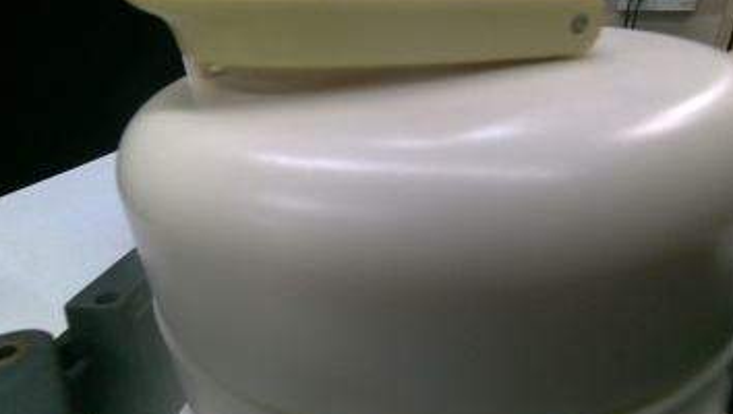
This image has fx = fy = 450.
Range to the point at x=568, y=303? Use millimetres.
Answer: About 43 mm from the camera.
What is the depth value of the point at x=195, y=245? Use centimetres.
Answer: The point at x=195, y=245 sits about 5.0 cm away.
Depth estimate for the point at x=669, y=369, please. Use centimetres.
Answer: The point at x=669, y=369 sits about 5.1 cm away.
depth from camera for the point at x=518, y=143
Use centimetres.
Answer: About 4.7 cm from the camera.
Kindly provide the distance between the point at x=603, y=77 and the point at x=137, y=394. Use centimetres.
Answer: I get 8.2 cm.
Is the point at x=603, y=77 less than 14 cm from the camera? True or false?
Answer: True
